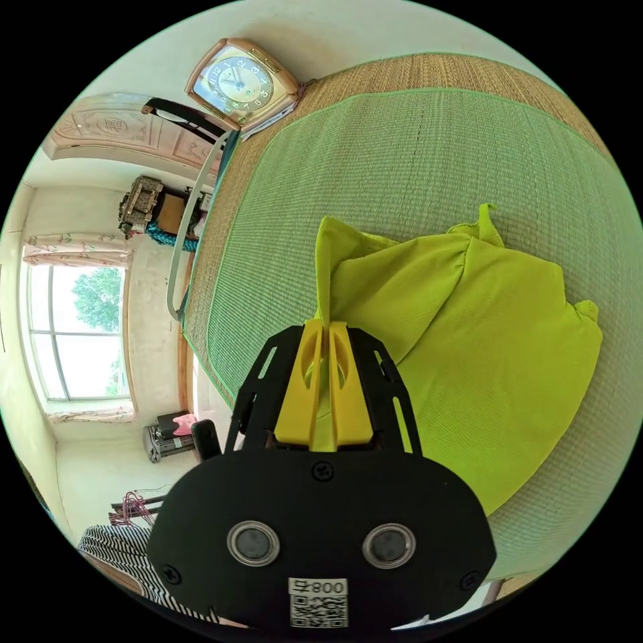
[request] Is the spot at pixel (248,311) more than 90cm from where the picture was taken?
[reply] No.
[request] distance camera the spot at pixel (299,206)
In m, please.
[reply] 0.316m.
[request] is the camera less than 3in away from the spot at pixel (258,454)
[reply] Yes.
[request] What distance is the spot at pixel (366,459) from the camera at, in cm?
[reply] It's about 4.8cm away.
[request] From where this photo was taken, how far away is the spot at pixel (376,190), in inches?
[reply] It's roughly 9.0in from the lens.
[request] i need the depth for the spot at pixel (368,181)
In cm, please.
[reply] Roughly 23.6cm from the viewpoint.
